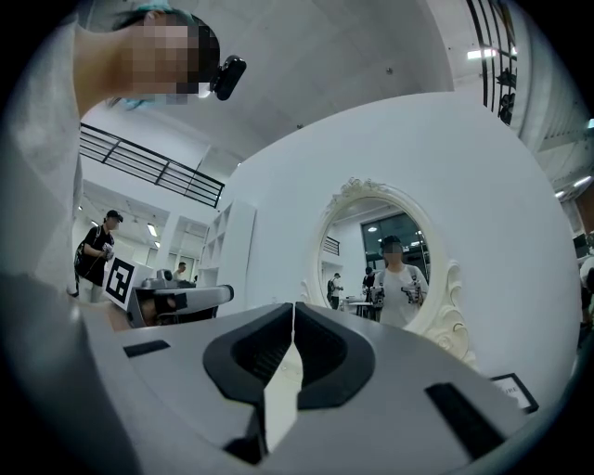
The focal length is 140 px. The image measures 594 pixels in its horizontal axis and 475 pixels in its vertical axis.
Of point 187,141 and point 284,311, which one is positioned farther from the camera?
point 187,141

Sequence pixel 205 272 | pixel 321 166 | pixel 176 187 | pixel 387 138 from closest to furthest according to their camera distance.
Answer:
pixel 387 138
pixel 321 166
pixel 205 272
pixel 176 187

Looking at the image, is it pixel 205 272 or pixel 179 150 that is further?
pixel 179 150

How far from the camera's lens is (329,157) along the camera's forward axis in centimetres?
80.8

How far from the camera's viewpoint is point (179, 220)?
2294 millimetres

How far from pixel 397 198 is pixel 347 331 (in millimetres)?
551

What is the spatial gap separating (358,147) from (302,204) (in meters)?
0.47

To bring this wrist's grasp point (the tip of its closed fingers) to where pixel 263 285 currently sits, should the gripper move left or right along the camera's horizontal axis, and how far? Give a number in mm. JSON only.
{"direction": "left", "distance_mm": 233}

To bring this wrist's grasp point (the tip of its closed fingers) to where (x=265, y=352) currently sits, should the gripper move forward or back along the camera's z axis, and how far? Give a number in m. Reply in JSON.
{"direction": "back", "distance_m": 0.036}

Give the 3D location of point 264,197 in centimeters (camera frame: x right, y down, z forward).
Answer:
(-32.6, -35.3, 126.9)

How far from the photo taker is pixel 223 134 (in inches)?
126.25

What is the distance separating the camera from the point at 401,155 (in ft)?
1.59

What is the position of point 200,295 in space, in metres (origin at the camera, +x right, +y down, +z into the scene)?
(-0.126, 0.078, 0.151)

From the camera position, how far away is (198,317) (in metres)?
0.16

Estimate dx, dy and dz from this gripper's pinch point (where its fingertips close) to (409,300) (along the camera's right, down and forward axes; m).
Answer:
(0.374, 0.164, 0.263)

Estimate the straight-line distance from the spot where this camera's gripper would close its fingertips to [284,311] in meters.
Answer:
0.01

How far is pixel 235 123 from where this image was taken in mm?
3170

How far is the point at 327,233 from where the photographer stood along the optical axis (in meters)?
0.68

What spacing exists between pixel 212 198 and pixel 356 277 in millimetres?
3485

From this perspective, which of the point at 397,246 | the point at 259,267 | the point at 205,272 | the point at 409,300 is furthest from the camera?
the point at 205,272

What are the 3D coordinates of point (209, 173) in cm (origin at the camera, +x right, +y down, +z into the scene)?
(-256.6, -177.3, 343.2)

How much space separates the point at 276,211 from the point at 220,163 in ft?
12.62

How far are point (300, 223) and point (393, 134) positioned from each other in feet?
2.27

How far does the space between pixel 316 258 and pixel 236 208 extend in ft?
3.03

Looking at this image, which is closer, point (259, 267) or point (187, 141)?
point (259, 267)

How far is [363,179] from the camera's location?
0.58m

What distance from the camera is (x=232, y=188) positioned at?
7.812ft
